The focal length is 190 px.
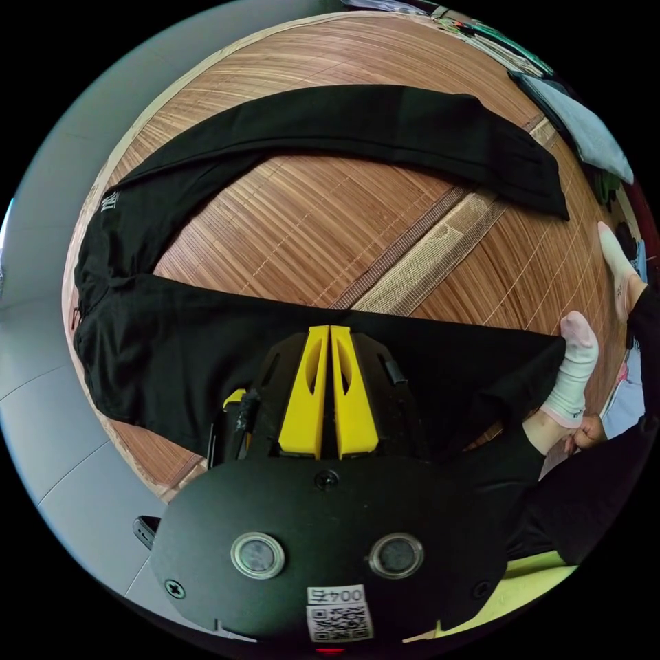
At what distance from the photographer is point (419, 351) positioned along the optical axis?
180 mm

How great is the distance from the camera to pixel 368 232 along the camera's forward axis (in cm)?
17.0

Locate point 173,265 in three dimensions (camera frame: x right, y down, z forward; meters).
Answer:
(-0.207, -0.093, 0.192)

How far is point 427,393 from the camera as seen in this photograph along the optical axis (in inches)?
7.33

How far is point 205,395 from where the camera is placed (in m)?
0.21

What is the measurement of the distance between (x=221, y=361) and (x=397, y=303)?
20.4cm

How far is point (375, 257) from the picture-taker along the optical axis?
0.17 m

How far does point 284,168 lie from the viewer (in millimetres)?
162

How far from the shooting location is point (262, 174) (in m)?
0.16

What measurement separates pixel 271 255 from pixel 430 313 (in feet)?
0.56

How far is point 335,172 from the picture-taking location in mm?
160

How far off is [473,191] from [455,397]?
0.776ft

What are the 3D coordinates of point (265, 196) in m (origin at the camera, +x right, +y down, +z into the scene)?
(-0.071, -0.151, 0.170)

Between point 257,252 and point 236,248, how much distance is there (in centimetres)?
2.8

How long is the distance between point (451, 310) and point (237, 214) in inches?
9.91

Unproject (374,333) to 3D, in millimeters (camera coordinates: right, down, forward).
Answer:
(40, -2, 179)

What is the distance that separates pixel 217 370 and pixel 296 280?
0.14m

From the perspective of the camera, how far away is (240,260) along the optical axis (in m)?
0.18
